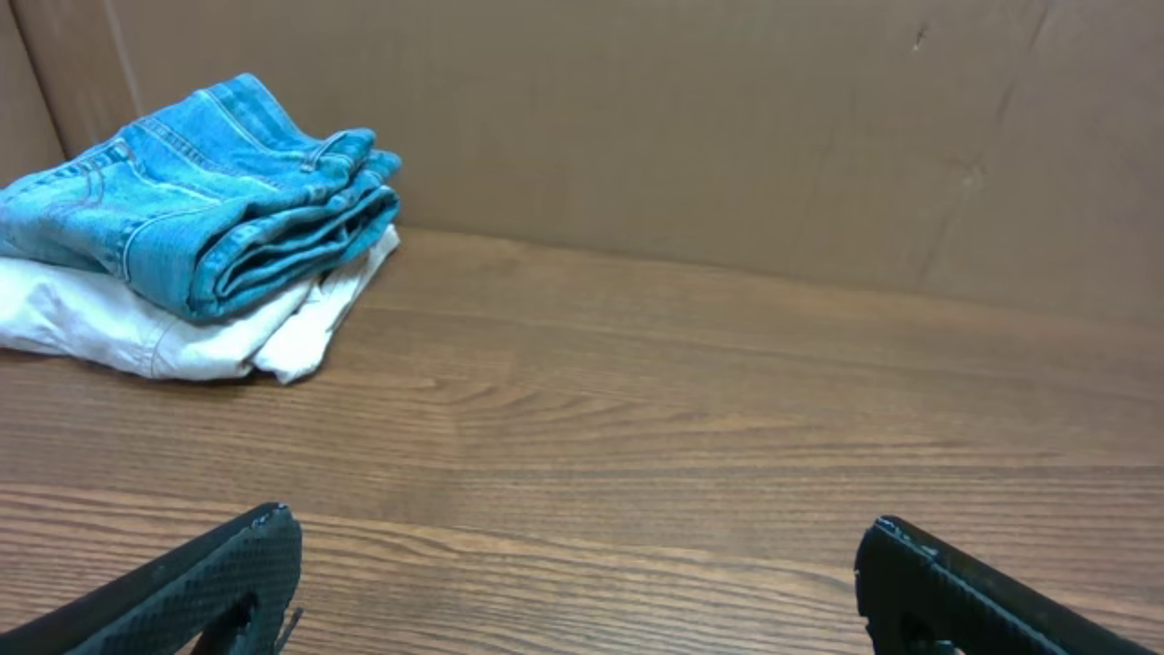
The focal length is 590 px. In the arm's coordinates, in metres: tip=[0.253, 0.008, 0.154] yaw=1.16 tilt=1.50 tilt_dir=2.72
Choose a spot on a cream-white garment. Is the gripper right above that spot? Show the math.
Cream-white garment: at (75, 315)
Where the gripper would land: below the image
Error right in the image ≈ -0.287 m
Error up in the image ≈ 0.239 m
Image right, in the arm's axes = (cos(yaw), sin(yaw)) = (cos(1.16), sin(1.16)) = (0.399, 0.917)
Image up, in the arm's axes = (-sin(yaw), cos(yaw)) = (-0.917, 0.399)
Move = error right × image right + error up × image up = -0.287 × (0.399, 0.917) + 0.239 × (-0.917, 0.399) = (-0.334, -0.168) m
Goal = tip + move = (0.253, 0.008) + (-0.334, -0.168) = (-0.081, -0.160) m
Distance to move = √((-0.334)² + (-0.168)²) = 0.374 m
Lined up (within 0.02 m)? 0.374 ≥ 0.02, so no
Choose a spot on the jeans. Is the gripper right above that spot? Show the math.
Jeans: at (215, 206)
Where the gripper would land: below the image
Error right in the image ≈ -0.210 m
Error up in the image ≈ 0.269 m
Image right, in the arm's axes = (cos(yaw), sin(yaw)) = (cos(1.16), sin(1.16)) = (0.399, 0.917)
Image up, in the arm's axes = (-sin(yaw), cos(yaw)) = (-0.917, 0.399)
Move = error right × image right + error up × image up = -0.210 × (0.399, 0.917) + 0.269 × (-0.917, 0.399) = (-0.330, -0.085) m
Goal = tip + move = (0.253, 0.008) + (-0.330, -0.085) = (-0.077, -0.077) m
Distance to move = √((-0.330)² + (-0.085)²) = 0.341 m
Lined up (within 0.02 m)? 0.341 ≥ 0.02, so no
